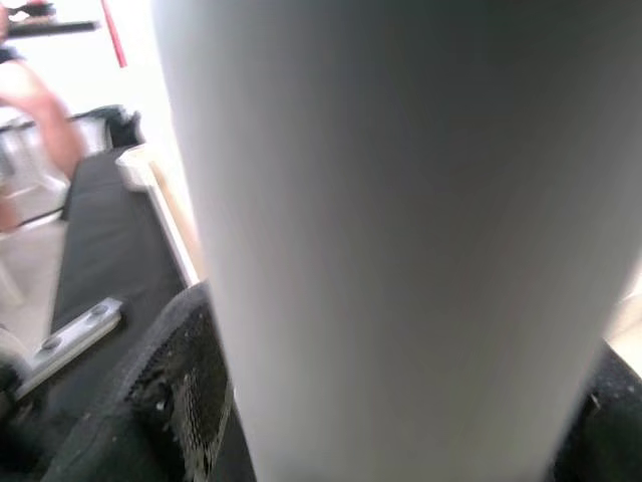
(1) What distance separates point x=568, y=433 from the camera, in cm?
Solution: It's roughly 6.5 centimeters from the lens.
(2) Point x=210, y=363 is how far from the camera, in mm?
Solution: 72 millimeters, roughly.
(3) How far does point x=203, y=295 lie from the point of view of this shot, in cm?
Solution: I'd estimate 7.6 centimeters.
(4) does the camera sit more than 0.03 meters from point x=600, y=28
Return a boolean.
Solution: True
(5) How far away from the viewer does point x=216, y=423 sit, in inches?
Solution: Maybe 2.9 inches.
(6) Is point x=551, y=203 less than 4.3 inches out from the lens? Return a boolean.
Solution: True
